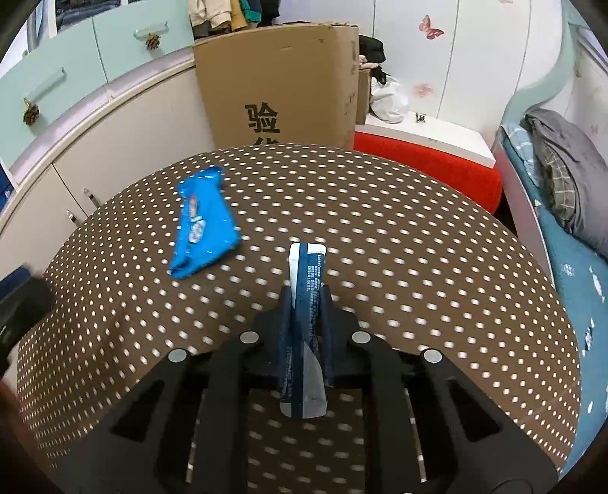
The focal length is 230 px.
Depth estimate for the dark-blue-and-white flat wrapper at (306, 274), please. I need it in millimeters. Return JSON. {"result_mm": 125}
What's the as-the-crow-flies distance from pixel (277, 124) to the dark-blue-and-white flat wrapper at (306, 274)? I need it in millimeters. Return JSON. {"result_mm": 614}
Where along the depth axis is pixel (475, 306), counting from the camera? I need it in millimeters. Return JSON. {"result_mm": 115}
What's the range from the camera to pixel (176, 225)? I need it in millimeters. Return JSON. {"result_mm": 168}
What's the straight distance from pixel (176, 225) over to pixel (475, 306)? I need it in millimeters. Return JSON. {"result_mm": 224}
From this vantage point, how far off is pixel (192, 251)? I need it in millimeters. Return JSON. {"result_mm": 145}
